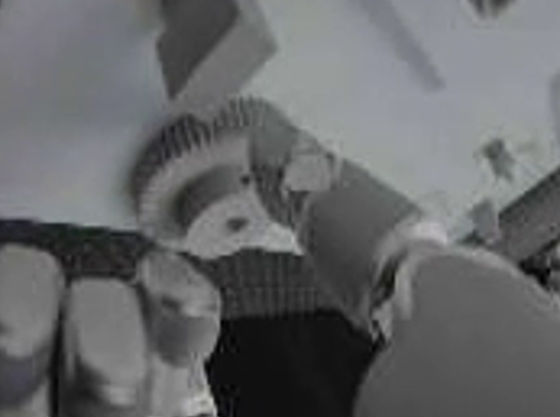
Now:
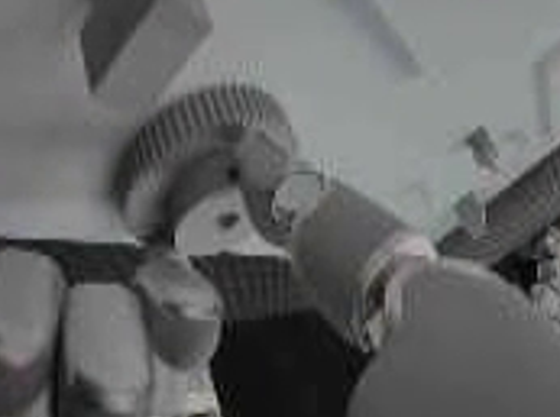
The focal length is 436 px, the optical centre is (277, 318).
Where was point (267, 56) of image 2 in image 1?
[309, 70]
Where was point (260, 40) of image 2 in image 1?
[304, 56]
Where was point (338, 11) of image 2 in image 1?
[374, 32]
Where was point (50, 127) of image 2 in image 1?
[111, 125]
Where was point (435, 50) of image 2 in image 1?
[460, 69]
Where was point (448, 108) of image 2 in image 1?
[468, 122]
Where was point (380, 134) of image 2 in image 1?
[405, 143]
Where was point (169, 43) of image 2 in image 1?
[241, 62]
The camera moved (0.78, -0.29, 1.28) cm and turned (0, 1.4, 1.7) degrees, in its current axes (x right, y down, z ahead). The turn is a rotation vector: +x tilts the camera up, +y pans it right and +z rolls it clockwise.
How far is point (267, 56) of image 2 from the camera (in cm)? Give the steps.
In image 1: (309, 70)
Lens distortion: too large to triangulate
Depth by eye ≈ 11.6 cm
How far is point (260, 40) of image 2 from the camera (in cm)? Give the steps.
In image 1: (304, 56)
Lens distortion: too large to triangulate
Depth by eye ≈ 10.9 cm
